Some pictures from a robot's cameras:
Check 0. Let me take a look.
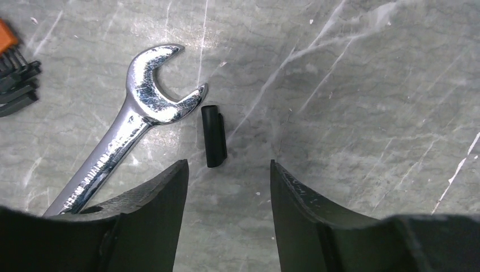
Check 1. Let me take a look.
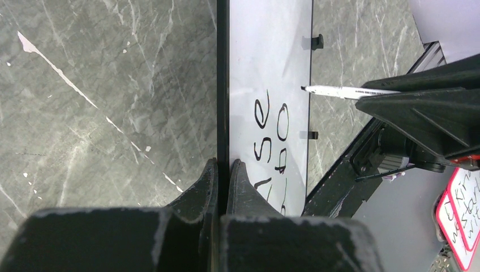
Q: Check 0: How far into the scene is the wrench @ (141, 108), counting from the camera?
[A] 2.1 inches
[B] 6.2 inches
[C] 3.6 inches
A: [B]
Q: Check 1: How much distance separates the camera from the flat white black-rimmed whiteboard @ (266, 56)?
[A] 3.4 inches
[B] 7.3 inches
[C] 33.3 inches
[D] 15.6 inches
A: [B]
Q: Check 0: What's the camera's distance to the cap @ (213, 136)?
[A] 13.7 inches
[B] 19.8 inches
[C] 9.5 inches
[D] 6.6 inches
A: [D]
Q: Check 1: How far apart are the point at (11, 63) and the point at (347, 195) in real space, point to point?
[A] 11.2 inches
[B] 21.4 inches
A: [B]
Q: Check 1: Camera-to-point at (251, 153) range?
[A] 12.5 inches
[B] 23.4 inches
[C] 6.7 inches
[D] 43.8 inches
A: [C]
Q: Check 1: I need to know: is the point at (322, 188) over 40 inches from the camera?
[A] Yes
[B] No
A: [B]
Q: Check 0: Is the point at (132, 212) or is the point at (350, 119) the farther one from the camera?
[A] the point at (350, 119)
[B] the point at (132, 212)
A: [A]
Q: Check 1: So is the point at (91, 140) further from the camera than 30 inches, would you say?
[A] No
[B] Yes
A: [A]
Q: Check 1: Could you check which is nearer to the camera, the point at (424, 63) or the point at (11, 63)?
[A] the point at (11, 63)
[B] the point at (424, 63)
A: [A]
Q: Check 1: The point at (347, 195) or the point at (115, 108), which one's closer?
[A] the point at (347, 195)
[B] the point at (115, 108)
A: [B]
